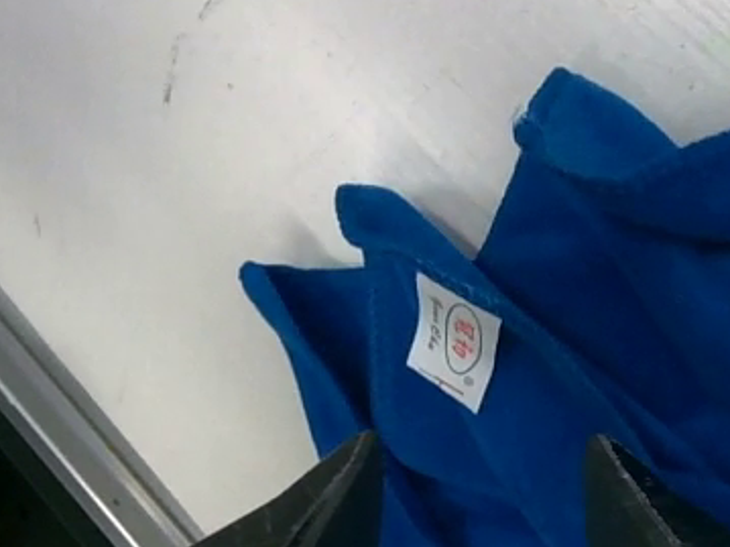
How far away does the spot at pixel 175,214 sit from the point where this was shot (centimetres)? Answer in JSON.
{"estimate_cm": 29.3}
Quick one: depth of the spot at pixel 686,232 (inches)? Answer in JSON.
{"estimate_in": 7.2}
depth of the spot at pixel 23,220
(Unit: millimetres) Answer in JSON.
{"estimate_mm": 333}
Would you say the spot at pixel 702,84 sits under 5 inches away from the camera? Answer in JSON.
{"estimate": false}
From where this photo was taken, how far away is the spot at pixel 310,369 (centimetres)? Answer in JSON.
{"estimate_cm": 24.7}
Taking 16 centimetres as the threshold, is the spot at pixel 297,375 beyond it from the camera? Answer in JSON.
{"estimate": true}
